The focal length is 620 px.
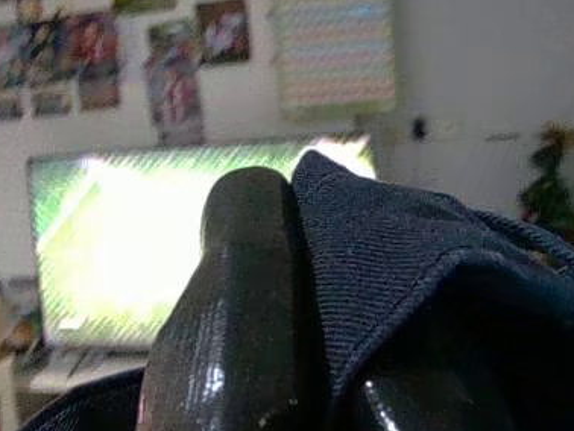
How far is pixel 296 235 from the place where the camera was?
76 millimetres

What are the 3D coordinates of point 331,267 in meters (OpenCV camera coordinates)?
(0.005, 0.005, 0.067)

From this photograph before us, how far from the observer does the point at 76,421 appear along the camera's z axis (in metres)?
0.094

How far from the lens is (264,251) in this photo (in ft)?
0.230

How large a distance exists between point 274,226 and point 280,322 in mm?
17

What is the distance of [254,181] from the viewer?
0.089 m

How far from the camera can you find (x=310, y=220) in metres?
0.077

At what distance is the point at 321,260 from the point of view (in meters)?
0.069

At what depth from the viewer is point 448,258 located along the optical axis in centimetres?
6.1

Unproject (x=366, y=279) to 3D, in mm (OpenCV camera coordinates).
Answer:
(8, 6, 63)

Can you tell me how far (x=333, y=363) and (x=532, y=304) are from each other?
23mm

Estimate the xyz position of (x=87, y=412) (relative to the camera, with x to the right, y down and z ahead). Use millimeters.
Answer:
(-30, 30, 95)

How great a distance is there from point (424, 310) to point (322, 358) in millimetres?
11

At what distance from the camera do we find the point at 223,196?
8.6 cm

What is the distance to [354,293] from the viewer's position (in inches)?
2.45
